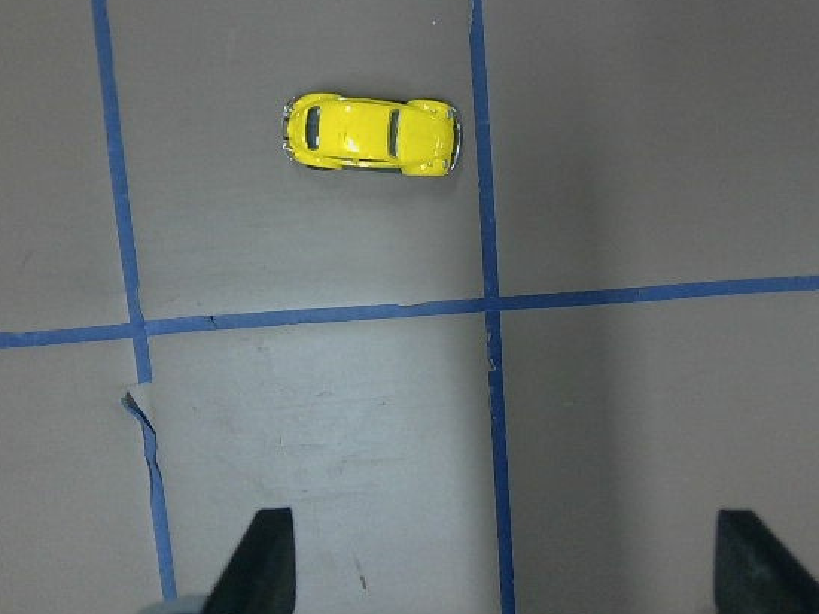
**Question:** open gripper how much for the car seen at column 331, row 130?
**Answer:** 0.043 m

**Question:** Along whichever side is longest, how long is the car seen at column 331, row 130?
**Answer:** 0.116 m

**Question:** Guess how far the car seen at column 331, row 130 is from the lens.
**Answer:** 0.426 m

